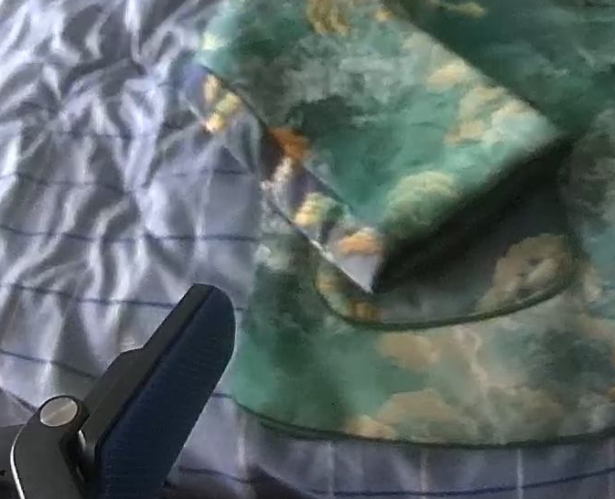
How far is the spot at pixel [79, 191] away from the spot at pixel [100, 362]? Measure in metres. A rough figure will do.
0.16 m
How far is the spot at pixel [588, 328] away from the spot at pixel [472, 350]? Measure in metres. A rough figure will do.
0.06 m
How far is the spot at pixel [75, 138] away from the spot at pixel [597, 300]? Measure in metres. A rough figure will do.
0.46 m
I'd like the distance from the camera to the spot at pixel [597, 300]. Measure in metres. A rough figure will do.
0.27 m
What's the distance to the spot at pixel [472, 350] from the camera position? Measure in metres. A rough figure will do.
0.28 m
